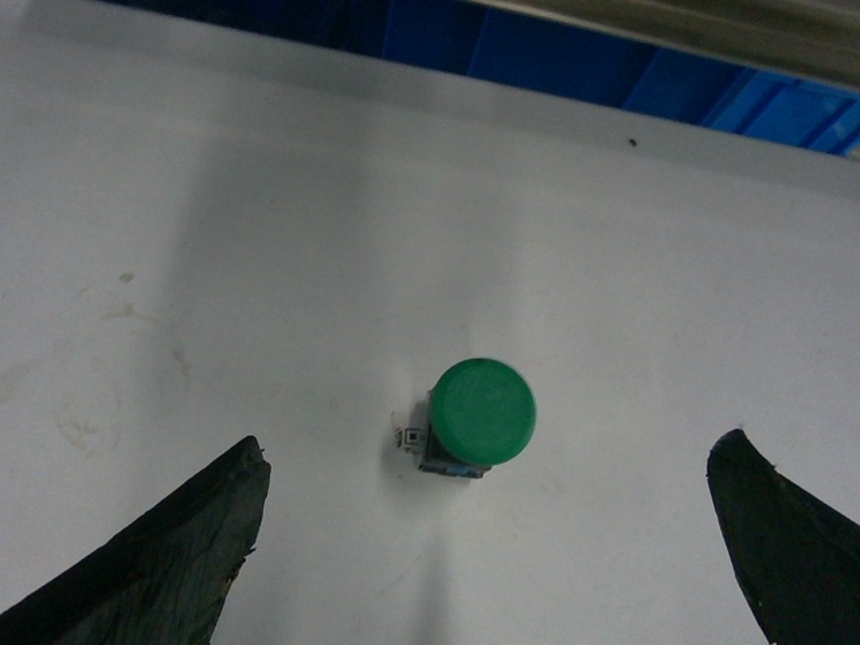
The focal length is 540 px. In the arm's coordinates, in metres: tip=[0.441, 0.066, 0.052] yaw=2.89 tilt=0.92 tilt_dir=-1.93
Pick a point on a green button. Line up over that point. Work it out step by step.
Green button: at (481, 402)
Spot straight below the gripper: (413, 512)
Gap right in the picture ≈ 0.015 m
Gap up in the picture ≈ 0.032 m
Picture right, in the arm's axes = (cos(yaw), sin(yaw)) = (cos(2.89), sin(2.89)) = (-0.969, 0.249)
Picture up, in the arm's axes = (-sin(yaw), cos(yaw)) = (-0.249, -0.969)
Move = gap right × picture right + gap up × picture up = 0.015 × (-0.969, 0.249) + 0.032 × (-0.249, -0.969) = (-0.023, -0.027) m
Target = tip + move = (0.441, 0.066) + (-0.023, -0.027) = (0.418, 0.039) m
Length of the move = √((-0.023)² + (-0.027)²) = 0.035 m
Lined up before moving (within 0.02 m)? 0.035 ≥ 0.02, so no
